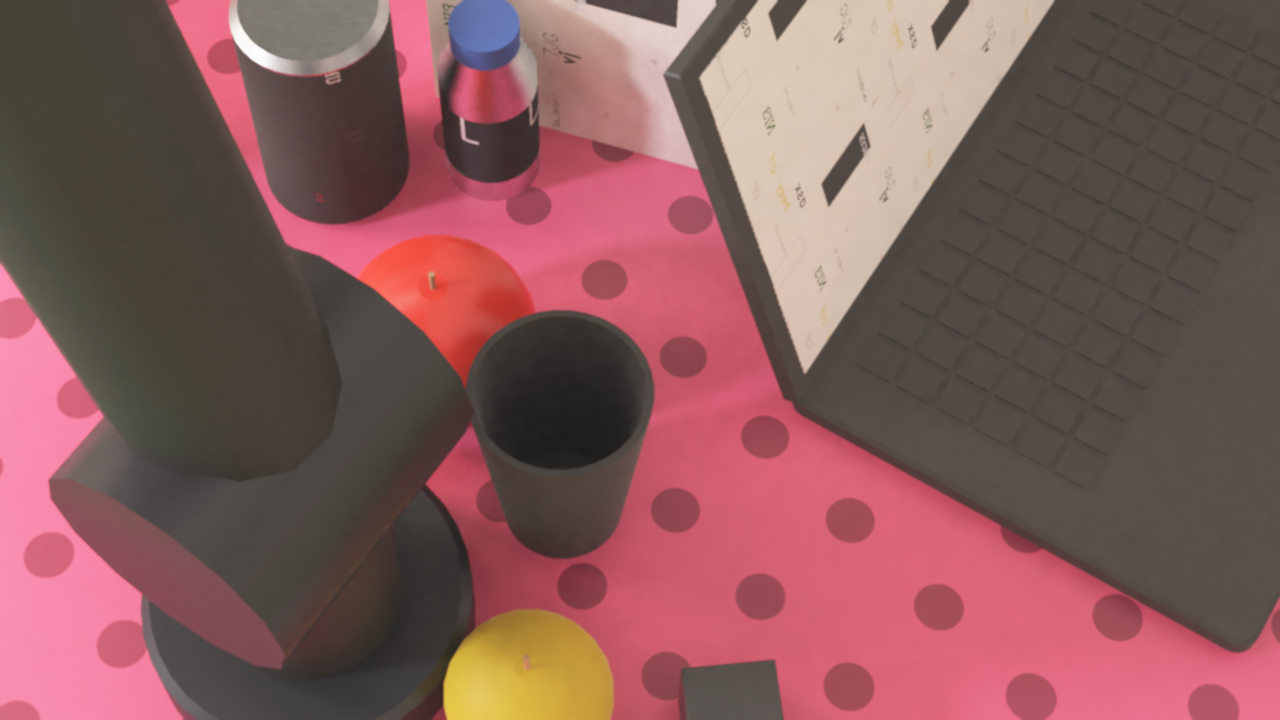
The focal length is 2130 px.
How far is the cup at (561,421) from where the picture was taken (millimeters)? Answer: 890 mm
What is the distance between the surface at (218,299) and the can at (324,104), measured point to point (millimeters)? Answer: 271 mm
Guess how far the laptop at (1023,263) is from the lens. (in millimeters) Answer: 951 mm
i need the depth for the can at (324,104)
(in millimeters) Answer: 881 mm
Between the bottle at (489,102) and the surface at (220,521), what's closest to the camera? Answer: the surface at (220,521)
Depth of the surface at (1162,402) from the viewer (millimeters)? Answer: 919 mm
